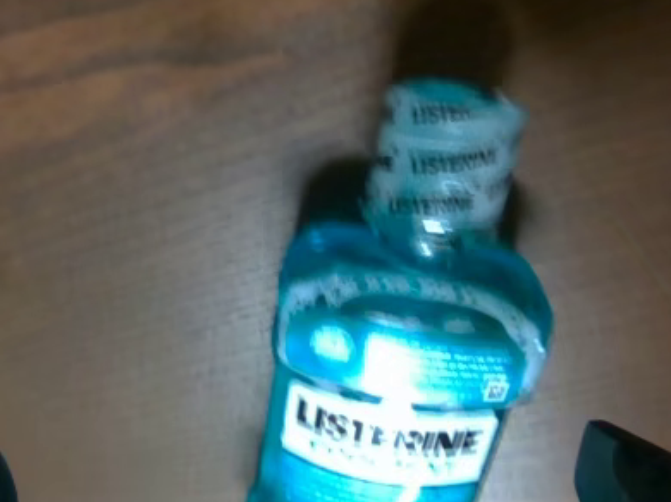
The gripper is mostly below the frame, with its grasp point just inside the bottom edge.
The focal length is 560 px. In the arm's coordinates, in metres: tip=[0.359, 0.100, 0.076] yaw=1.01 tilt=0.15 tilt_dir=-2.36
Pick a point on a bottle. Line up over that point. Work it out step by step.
Bottle: pixel (413, 318)
Spot straight below the gripper: (306, 344)
Error right in the picture ≈ 0.026 m
Error up in the picture ≈ 0.010 m
Picture right, in the arm's axes = (cos(yaw), sin(yaw)) = (cos(1.01), sin(1.01)) = (0.532, 0.847)
Picture up, in the arm's axes = (-sin(yaw), cos(yaw)) = (-0.847, 0.532)
Move = error right * picture right + error up * picture up = 0.026 * (0.532, 0.847) + 0.010 * (-0.847, 0.532) = (0.005, 0.027) m
Target = tip + move = (0.359, 0.100) + (0.005, 0.027) = (0.364, 0.127) m
Distance to move = sqrt(0.005^2 + 0.027^2) = 0.027 m
Lined up to begin with (within 0.02 m)? 0.027 >= 0.02, so no
